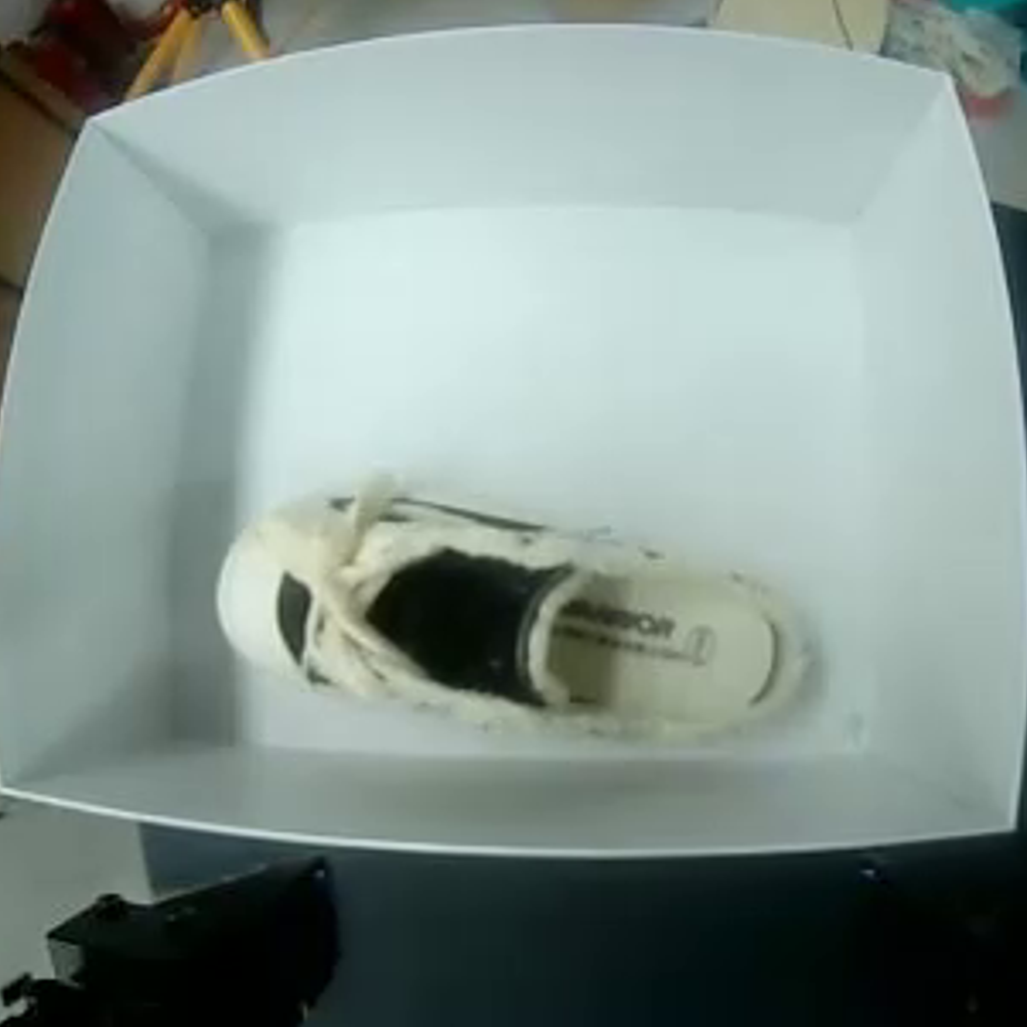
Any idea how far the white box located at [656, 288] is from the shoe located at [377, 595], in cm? 21 cm
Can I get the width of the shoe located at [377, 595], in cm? 8 cm
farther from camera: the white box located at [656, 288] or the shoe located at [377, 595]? The white box
